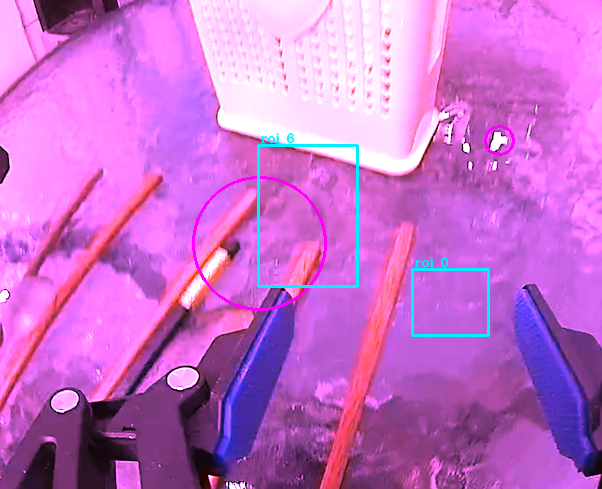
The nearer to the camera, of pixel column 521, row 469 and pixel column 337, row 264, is pixel column 521, row 469.
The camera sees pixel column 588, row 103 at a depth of 25 cm.
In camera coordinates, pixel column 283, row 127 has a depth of 25 cm.
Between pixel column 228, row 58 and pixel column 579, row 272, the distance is 22 cm.
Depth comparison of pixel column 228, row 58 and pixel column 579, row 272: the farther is pixel column 228, row 58.
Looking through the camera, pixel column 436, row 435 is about 15 cm away.
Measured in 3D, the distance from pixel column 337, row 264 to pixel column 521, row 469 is 12 cm.
